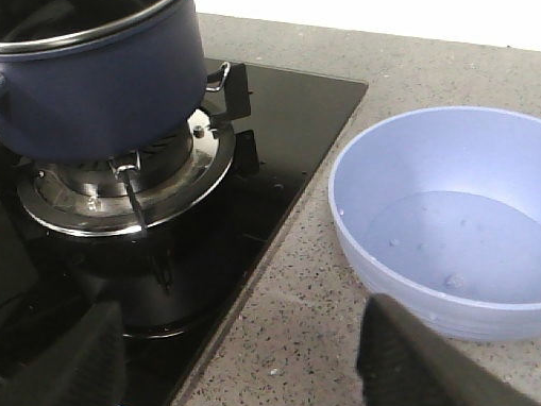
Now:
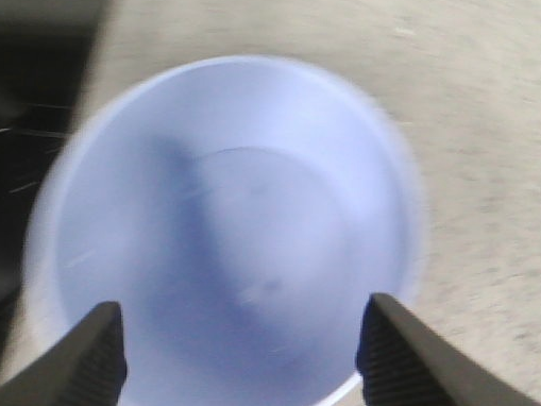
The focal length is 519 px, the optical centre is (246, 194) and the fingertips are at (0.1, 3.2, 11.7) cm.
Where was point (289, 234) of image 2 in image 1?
[500, 254]
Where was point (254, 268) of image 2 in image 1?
[457, 265]
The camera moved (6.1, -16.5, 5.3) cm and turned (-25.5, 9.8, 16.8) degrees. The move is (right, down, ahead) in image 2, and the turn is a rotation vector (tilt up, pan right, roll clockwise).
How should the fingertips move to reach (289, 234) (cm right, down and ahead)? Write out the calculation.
In image 1: (500, 254)
Lens distortion: small
Corrected for the turn = (500, 254) rotated by (25.5, -9.8, -16.8) degrees = (385, -43)
Parallax in y = -43 − 234 = -277 px
Pixels from centre = -43 − 194 = -237 px
Depth = (focal length × move down − pixels from centre × move ahead) / parallax = (519 × (-16.5) − (-237) × 5.3) / (-277) = (-8563.5 − (-1256.1)) / (-277) = -7307.4 / (-277) = 26.4 cm
Right of the camera = (x − centre x) × depth / focal length = (289 − 246) × 26.4 / 519 = 2.2 cm
Down from the camera = (y − centre y) × depth / focal length = (234 − 194) × 26.4 / 519 = 2.0 cm
Offset = (right, down, depth) − fingertips = (2.2, 2.0, 26.4) − (0.1, 3.2, 11.7) = (2.1, -1.2, 14.7) cm
Between the fingers? no
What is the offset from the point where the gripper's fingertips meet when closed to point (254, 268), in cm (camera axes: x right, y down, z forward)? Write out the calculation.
In image 1: (457, 265)
Lens distortion: small
Corrected for the turn = (457, 265) rotated by (25.5, -9.8, -16.8) degrees = (346, -20)
Parallax in y = -20 − 268 = -288 px
Pixels from centre = -20 − 194 = -214 px
Depth = (focal length × move down − pixels from centre × move ahead) / parallax = (519 × (-16.5) − (-214) × 5.3) / (-288) = (-8563.5 − (-1134.2)) / (-288) = -7429.3 / (-288) = 25.8 cm
Right of the camera = (x − centre x) × depth / focal length = (254 − 246) × 25.8 / 519 = 0.4 cm
Down from the camera = (y − centre y) × depth / focal length = (268 − 194) × 25.8 / 519 = 3.7 cm
Offset = (right, down, depth) − fingertips = (0.4, 3.7, 25.8) − (0.1, 3.2, 11.7) = (0.3, 0.5, 14.1) cm
Between the fingers? no
